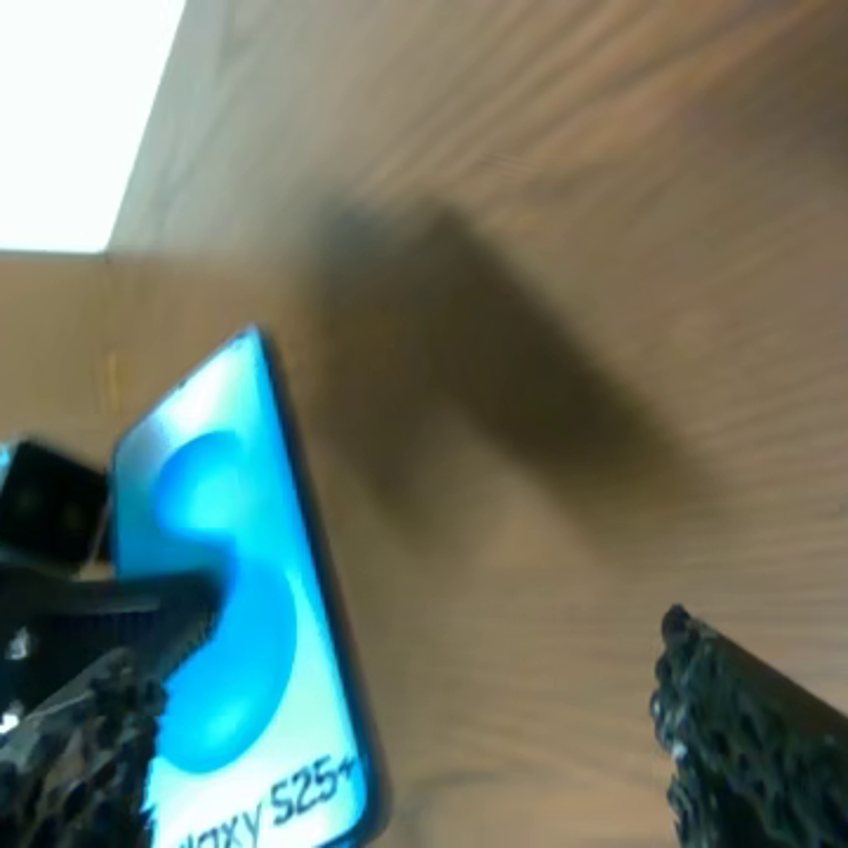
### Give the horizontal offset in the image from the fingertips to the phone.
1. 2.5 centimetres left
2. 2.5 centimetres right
1. 2.5 centimetres left

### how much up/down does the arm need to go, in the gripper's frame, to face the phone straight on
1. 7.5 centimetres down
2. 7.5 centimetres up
1. 7.5 centimetres down

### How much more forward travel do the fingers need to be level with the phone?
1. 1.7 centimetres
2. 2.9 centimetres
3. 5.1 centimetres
3. 5.1 centimetres

